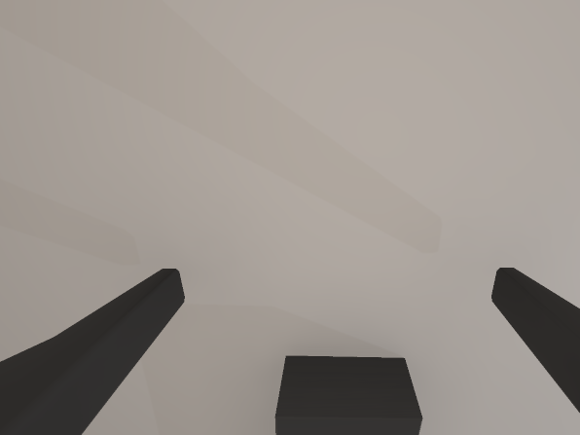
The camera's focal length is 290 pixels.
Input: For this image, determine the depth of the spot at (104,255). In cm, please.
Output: 11.2cm
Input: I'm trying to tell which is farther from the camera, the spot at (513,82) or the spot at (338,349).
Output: the spot at (338,349)
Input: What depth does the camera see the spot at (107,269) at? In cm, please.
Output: 11.4cm
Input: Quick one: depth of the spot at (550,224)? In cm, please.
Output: 8.5cm
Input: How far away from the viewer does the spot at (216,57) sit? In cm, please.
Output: 8.3cm
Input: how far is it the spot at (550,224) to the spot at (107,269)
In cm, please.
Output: 15.3cm
